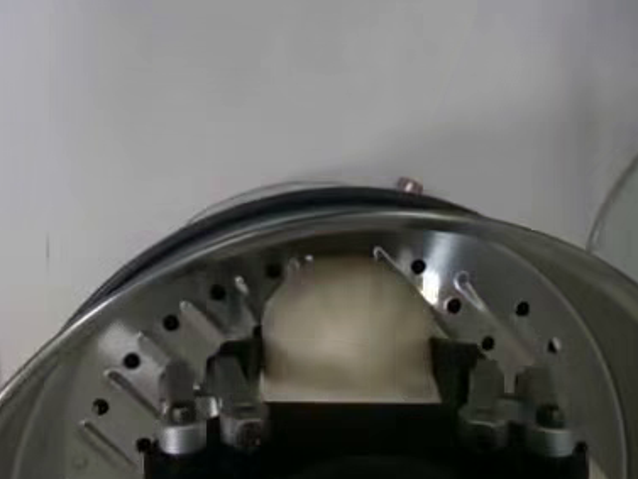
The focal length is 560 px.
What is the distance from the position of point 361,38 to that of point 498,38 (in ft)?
0.320

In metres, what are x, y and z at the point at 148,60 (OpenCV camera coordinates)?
(-0.109, -0.114, 0.349)

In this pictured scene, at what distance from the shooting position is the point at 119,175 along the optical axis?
358 mm

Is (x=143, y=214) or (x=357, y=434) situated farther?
(x=143, y=214)

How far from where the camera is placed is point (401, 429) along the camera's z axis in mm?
155

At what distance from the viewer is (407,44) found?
0.371 meters

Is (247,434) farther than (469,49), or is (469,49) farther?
(469,49)

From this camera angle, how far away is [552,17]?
1.254ft

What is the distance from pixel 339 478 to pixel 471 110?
0.307 m

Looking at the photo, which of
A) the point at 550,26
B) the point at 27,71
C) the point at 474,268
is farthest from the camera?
the point at 550,26

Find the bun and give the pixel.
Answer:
[346, 320]

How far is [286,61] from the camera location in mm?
362

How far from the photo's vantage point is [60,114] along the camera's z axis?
0.347 m

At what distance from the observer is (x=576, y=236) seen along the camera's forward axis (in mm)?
410

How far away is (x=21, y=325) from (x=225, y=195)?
15.9cm

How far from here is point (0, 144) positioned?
13.56 inches

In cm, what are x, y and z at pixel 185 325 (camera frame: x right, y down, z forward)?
(-5.8, 3.8, 24.4)

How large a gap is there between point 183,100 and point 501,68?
0.719ft

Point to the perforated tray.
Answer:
(518, 303)
